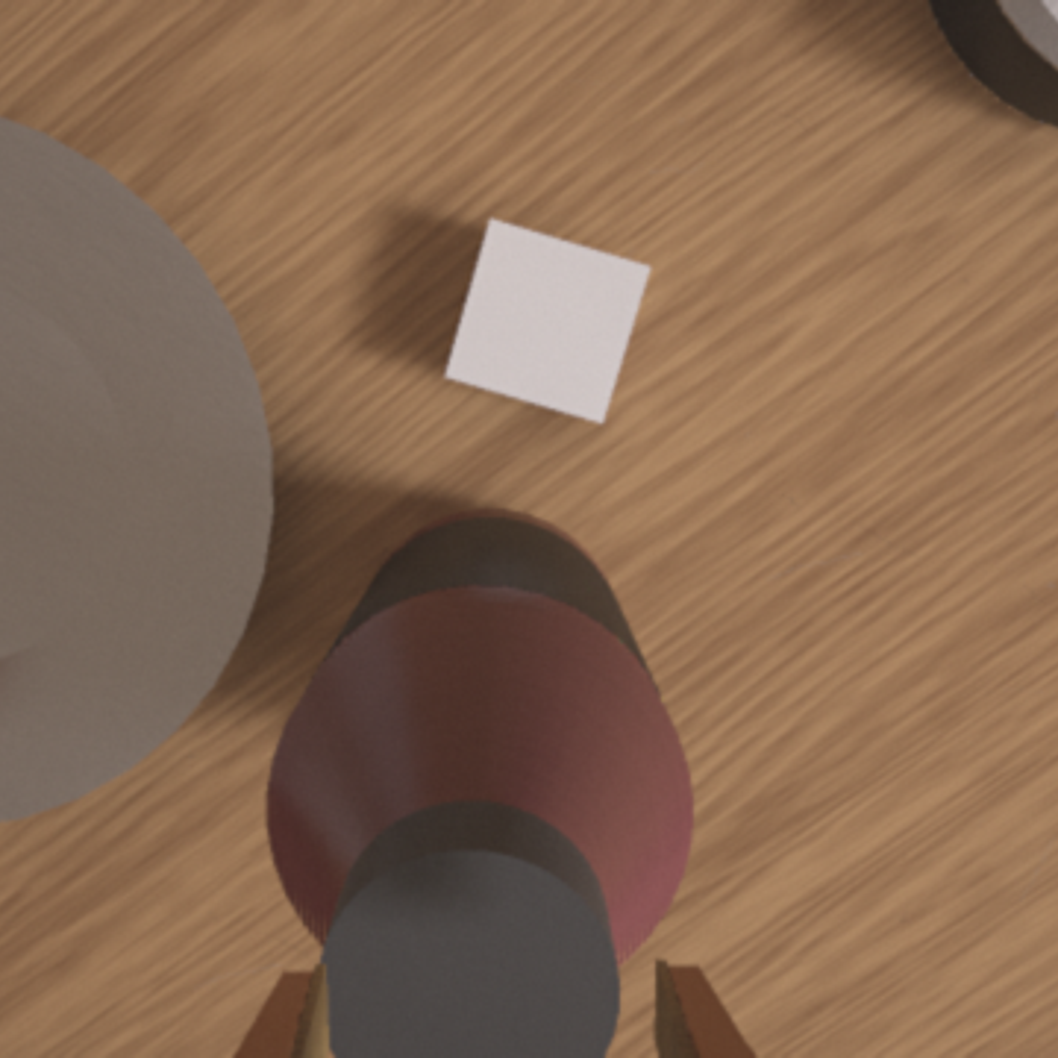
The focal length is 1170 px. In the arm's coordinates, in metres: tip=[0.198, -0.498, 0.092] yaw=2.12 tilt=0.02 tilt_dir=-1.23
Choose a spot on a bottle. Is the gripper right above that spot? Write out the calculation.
Bottle: pixel (486, 750)
Spot straight below the gripper: (493, 918)
Error right in the image: about -0.001 m
Error up in the image: about 0.010 m
Image right, in the arm's axes = (cos(yaw), sin(yaw)) = (cos(2.12), sin(2.12)) = (-0.522, 0.853)
Image up, in the arm's axes = (-sin(yaw), cos(yaw)) = (-0.853, -0.522)
Move = error right * image right + error up * image up = -0.001 * (-0.522, 0.853) + 0.010 * (-0.853, -0.522) = (-0.008, -0.006) m
Target = tip + move = (0.198, -0.498) + (-0.008, -0.006) = (0.190, -0.504) m
Distance to move = sqrt((-0.008)^2 + (-0.006)^2) = 0.010 m
Lined up (within 0.02 m)? 0.010 < 0.02, so yes
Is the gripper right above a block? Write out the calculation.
Block: pixel (548, 321)
Spot straight below the gripper: (493, 918)
Error right in the image: about 0.011 m
Error up in the image: about 0.061 m
Image right, in the arm's axes = (cos(yaw), sin(yaw)) = (cos(2.12), sin(2.12)) = (-0.522, 0.853)
Image up, in the arm's axes = (-sin(yaw), cos(yaw)) = (-0.853, -0.522)
Move = error right * image right + error up * image up = 0.011 * (-0.522, 0.853) + 0.061 * (-0.853, -0.522) = (-0.058, -0.022) m
Target = tip + move = (0.198, -0.498) + (-0.058, -0.022) = (0.140, -0.520) m
Distance to move = sqrt((-0.058)^2 + (-0.022)^2) = 0.062 m
Lined up (within 0.02 m)? 0.062 >= 0.02, so no
